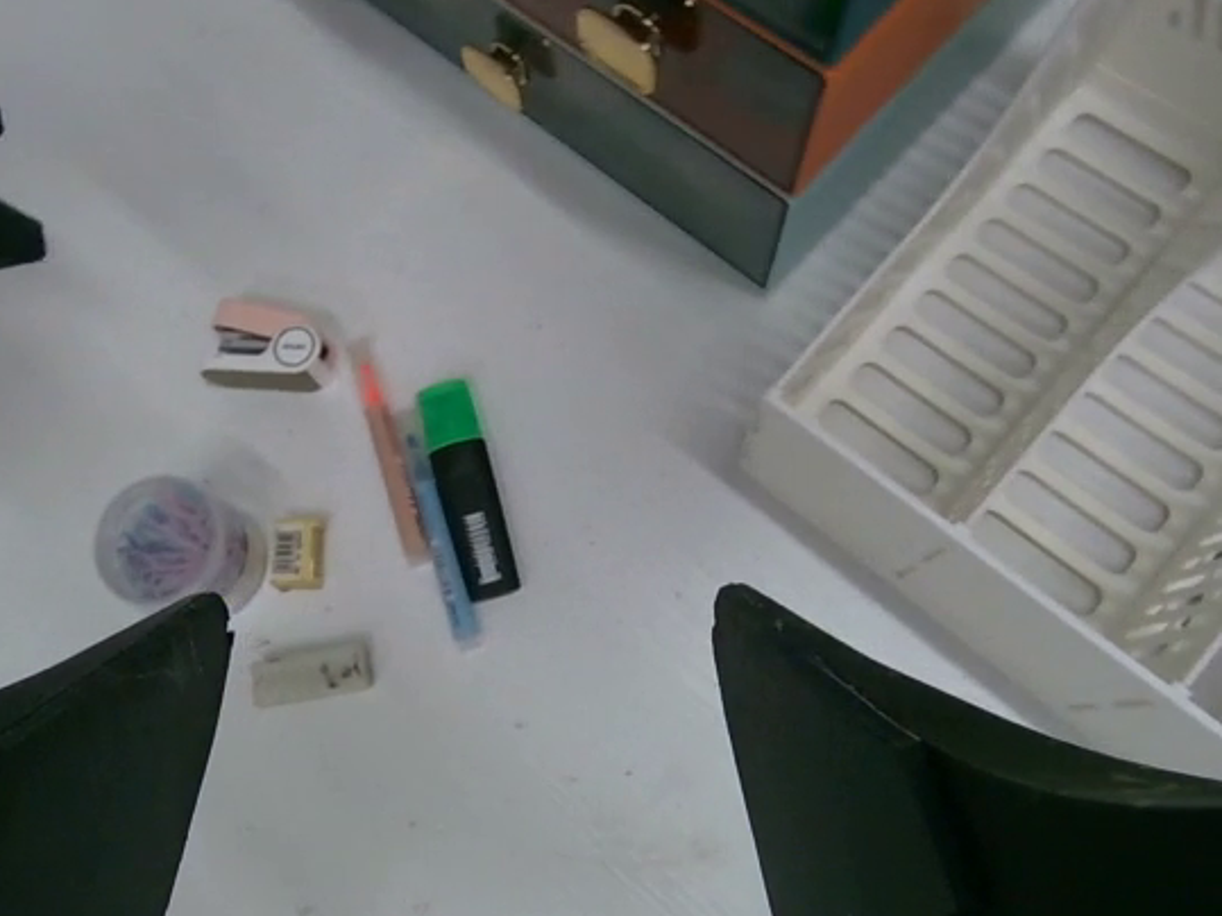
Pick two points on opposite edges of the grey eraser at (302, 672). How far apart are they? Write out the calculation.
Actual size ≈ 5.8 cm
Opposite edges: (252, 681), (372, 660)
Apparent size = √((372 - 252)² + (681 - 660)²) = 122 px
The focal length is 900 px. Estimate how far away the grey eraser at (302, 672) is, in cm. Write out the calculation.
Depth = focal length × actual size / apparent size = 900 × 5.8 / 122 = 42.8 cm
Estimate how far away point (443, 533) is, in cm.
41.4
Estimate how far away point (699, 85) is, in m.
0.337
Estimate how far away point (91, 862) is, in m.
0.100
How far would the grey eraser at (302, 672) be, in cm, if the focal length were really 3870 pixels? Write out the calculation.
Depth = focal length × actual size / apparent size = 3870 × 5.8 / 122 = 184.0 cm
